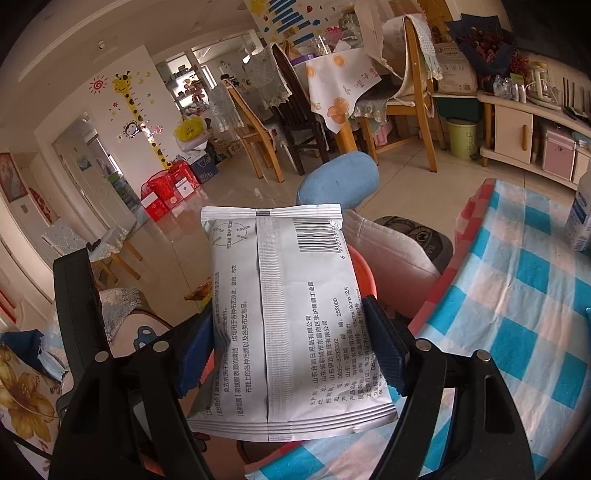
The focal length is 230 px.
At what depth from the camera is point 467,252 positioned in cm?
22.2

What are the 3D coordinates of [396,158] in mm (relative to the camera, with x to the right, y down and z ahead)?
(699, -552, 1338)

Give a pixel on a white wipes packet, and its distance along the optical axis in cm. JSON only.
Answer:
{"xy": [288, 314], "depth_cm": 10.1}

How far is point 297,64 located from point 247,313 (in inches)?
49.17

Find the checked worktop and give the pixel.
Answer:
(517, 314)

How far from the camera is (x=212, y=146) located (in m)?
2.879

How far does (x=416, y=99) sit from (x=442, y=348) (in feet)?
3.866

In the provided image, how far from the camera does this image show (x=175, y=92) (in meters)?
2.829

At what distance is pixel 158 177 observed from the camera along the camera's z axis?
2319 mm

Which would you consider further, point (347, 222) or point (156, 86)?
point (156, 86)

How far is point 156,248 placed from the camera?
6.054 feet

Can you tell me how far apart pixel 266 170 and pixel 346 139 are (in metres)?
1.034

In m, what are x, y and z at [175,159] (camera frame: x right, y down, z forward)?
(-1.570, -1.097, 2.627)

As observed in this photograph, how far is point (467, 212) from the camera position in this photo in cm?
40.2

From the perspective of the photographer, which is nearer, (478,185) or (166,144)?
(478,185)

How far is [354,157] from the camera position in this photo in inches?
20.68

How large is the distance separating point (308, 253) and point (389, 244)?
199 millimetres

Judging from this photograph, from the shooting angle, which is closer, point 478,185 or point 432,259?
point 432,259

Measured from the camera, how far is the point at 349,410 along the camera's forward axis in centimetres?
7.6
